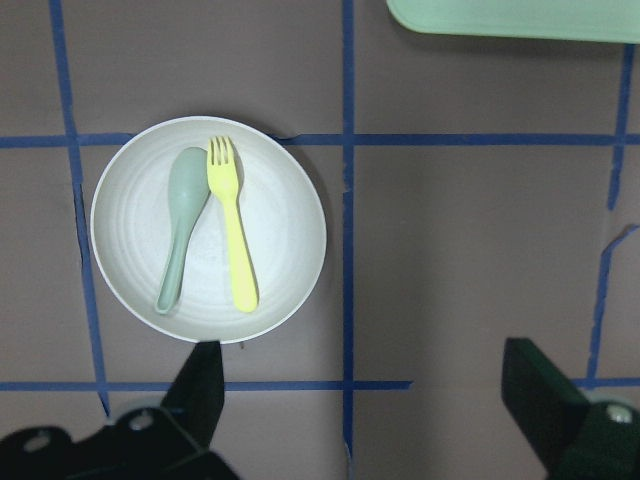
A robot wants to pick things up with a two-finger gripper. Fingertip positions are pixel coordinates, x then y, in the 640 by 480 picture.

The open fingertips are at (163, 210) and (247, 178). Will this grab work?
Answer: Yes

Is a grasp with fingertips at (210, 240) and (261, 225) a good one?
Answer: Yes

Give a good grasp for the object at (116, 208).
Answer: [[159, 230], [250, 189]]

